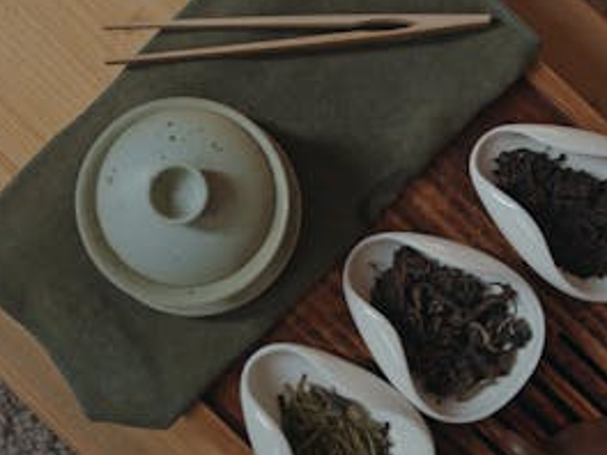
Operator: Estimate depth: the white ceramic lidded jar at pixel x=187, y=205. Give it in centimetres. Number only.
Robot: 63
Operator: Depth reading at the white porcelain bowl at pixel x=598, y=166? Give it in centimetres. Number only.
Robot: 69
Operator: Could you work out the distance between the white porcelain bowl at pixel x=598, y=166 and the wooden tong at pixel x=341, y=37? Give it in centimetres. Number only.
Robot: 14
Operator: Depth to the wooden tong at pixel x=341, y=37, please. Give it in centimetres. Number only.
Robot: 68
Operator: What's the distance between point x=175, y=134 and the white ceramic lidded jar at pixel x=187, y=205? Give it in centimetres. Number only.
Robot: 4
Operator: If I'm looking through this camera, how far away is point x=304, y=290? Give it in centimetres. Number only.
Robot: 69
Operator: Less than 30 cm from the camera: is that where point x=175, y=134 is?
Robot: no
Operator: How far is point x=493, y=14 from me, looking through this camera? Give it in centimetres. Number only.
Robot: 69
